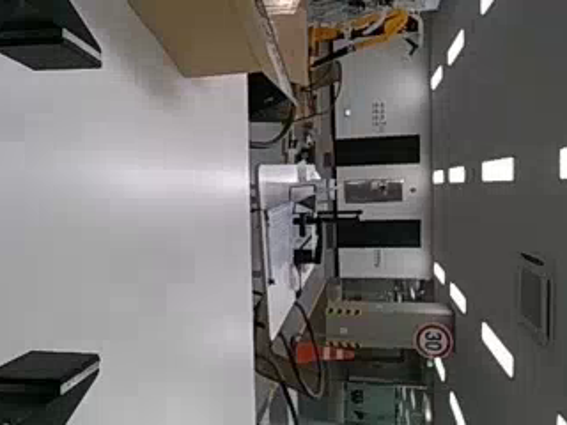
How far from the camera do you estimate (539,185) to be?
381.5cm

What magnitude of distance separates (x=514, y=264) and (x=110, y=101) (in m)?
5.080

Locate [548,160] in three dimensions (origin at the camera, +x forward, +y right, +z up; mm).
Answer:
(3643, 2555, 506)

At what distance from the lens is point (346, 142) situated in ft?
32.587

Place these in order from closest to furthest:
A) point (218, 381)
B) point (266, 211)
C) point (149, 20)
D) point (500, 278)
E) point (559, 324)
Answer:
point (149, 20), point (218, 381), point (266, 211), point (559, 324), point (500, 278)

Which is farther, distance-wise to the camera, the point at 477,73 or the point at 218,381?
the point at 477,73

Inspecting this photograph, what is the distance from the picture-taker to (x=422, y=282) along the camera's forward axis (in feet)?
31.934

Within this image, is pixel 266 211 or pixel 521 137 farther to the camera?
pixel 521 137

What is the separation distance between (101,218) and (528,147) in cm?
468.9

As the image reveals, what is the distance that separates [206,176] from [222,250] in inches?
4.96

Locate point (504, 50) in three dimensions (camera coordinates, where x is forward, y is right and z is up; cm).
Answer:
(473.9, 276.7, 204.0)

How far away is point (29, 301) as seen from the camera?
28.3cm

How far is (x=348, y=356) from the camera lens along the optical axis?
494.8 centimetres

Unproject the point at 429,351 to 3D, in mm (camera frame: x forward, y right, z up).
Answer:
(4720, 1810, -1726)

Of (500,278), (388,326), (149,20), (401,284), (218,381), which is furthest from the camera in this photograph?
(401,284)

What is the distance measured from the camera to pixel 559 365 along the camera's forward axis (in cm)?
343.3

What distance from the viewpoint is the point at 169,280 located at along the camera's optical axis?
0.469 metres

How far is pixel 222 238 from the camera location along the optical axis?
0.624 metres

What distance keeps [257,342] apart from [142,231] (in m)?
1.788

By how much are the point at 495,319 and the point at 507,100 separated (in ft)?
9.561

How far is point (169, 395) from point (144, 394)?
0.175 feet

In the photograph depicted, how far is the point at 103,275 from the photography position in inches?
14.14

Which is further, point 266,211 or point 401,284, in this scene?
point 401,284
